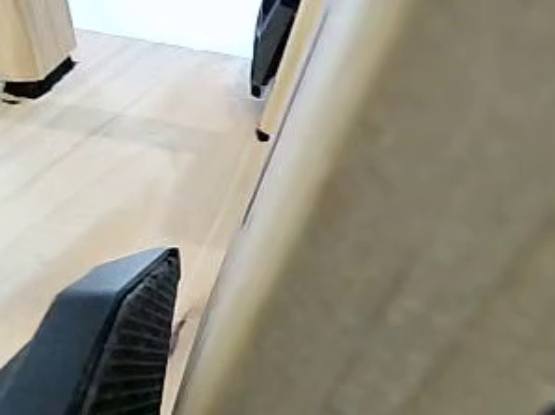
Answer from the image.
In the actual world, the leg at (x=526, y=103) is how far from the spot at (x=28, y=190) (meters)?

Approximately 0.18 meters

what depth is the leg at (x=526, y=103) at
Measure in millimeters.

Approximately 36 millimeters

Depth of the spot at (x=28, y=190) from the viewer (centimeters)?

Approximately 19 centimeters

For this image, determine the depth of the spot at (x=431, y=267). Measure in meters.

Approximately 0.04 meters

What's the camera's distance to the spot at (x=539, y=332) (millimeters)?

Approximately 46 millimeters

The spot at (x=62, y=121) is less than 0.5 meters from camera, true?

Yep

